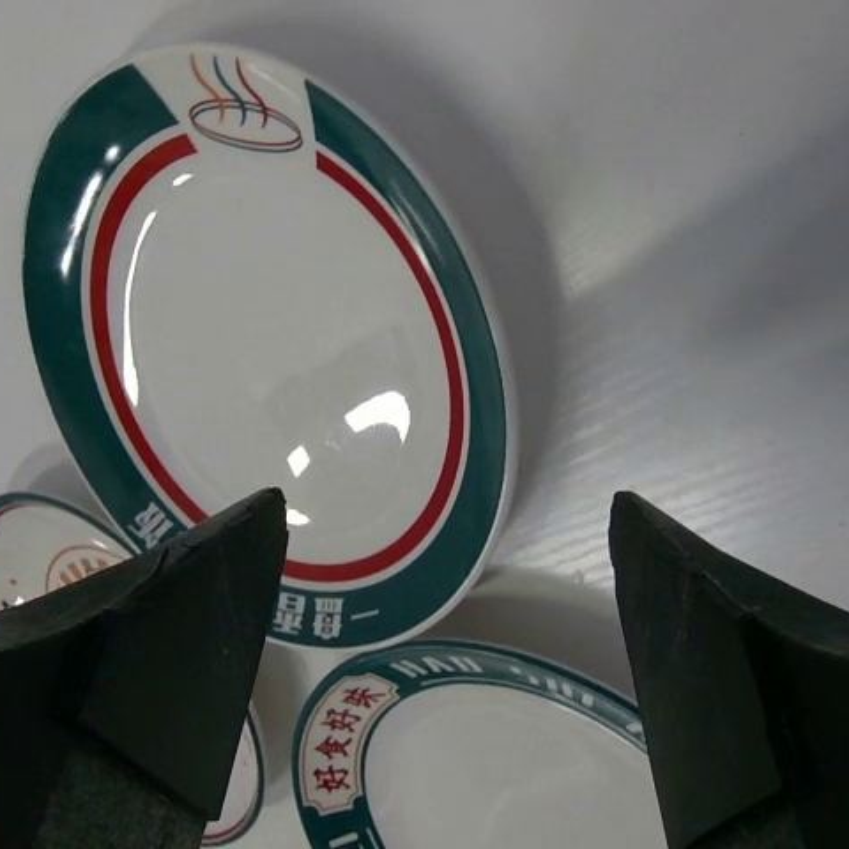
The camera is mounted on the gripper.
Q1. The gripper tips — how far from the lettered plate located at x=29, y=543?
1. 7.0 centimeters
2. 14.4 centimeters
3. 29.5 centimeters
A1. 3

